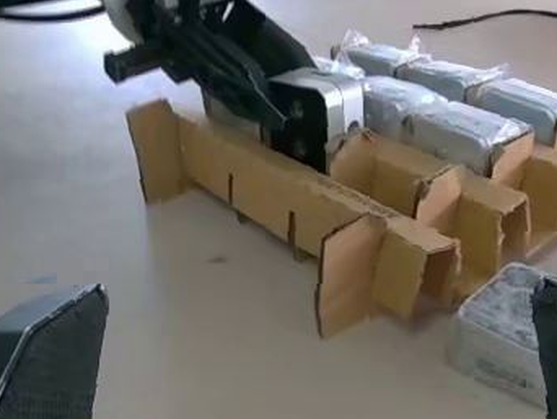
The point at 479,23 — depth? (in millimetres) No need to be exact.
=> 581
Which of the point at 354,206 and the point at 543,124 is at the greater distance from the camera?
=> point at 543,124
What distance is there between the point at 25,411 and the point at 543,124? (in millimetres) No need to be exact.
=> 275
From this vantage point, how far off is the point at 323,388? (in millimetres) No need to be exact.
=> 215
What distance is the point at 274,83 from the camera at? (in millimetres) No need to be exact.
=> 294
which is deeper the point at 461,48 or the point at 25,411
=> point at 461,48
